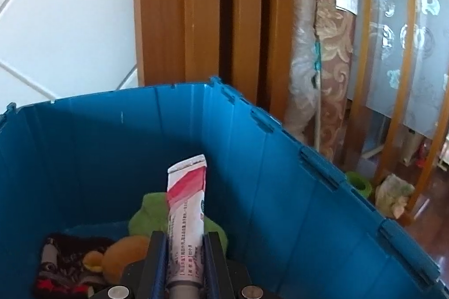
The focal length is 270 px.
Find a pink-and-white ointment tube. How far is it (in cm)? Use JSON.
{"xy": [179, 268], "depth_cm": 10.8}
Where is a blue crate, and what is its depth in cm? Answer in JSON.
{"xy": [61, 164], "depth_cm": 43.2}
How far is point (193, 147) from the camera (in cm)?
46.4
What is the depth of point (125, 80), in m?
0.624
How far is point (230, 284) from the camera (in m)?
0.088
